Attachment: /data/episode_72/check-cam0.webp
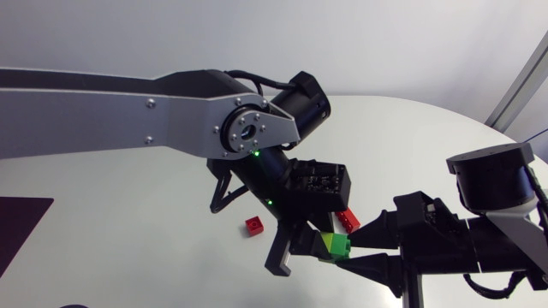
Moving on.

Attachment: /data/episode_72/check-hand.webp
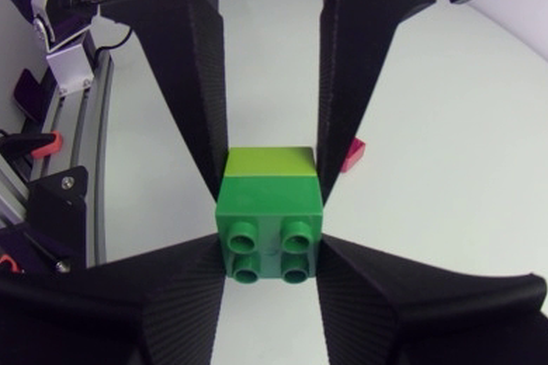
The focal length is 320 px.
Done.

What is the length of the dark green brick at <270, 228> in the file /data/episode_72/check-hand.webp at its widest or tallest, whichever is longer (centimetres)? The maximum extent of the dark green brick at <270, 228> in the file /data/episode_72/check-hand.webp is roughly 4.7cm.
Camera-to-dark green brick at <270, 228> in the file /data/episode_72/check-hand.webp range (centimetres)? Seen from the camera, the dark green brick at <270, 228> in the file /data/episode_72/check-hand.webp lies at a depth of 9.2cm.
